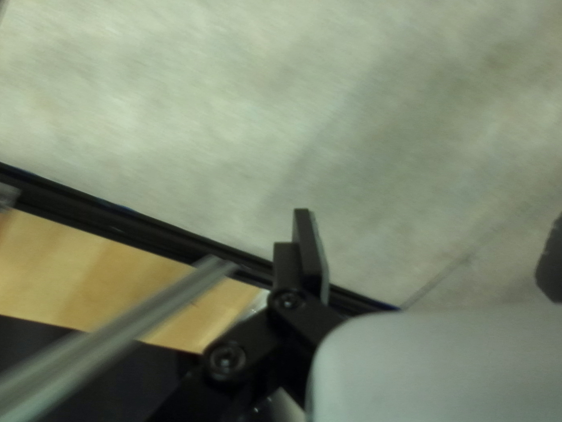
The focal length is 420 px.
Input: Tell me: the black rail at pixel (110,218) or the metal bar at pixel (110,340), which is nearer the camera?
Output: The metal bar.
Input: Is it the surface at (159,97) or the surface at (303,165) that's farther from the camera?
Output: The surface at (303,165).
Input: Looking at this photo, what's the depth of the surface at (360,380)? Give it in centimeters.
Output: 7.0 centimeters.
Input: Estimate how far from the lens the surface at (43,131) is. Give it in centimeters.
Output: 26.5 centimeters.
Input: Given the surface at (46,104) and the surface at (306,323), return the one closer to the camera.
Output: The surface at (306,323).
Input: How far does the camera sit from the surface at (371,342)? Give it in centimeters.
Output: 7.6 centimeters.
